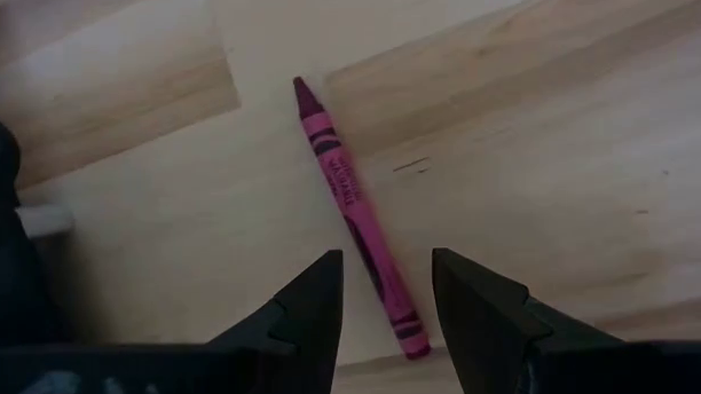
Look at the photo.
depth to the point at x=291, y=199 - 4.8 inches
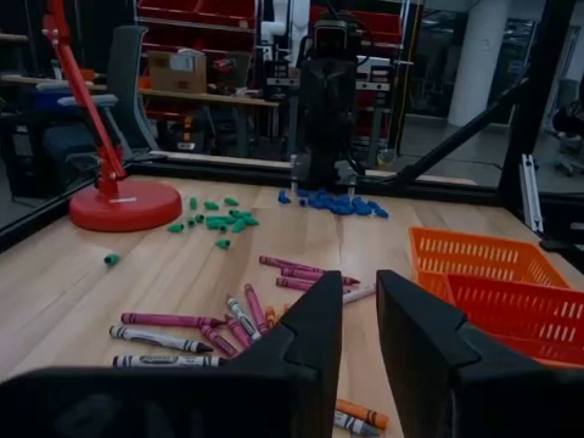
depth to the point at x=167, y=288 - 16.8 inches
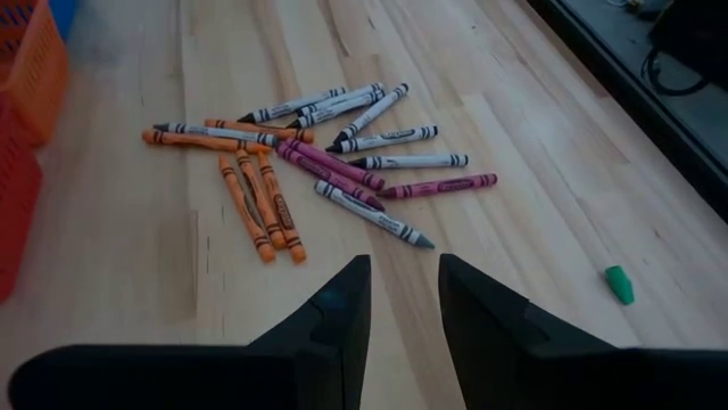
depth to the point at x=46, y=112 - 9.9 inches
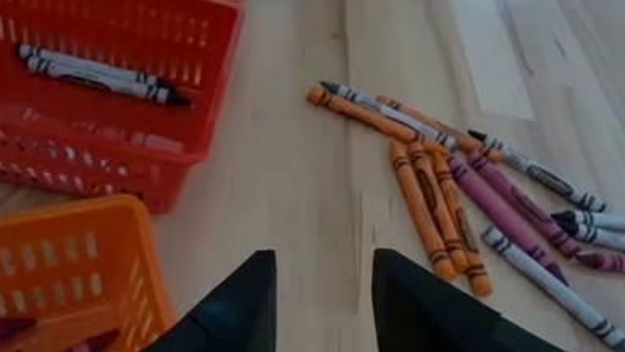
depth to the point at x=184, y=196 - 10.1 inches
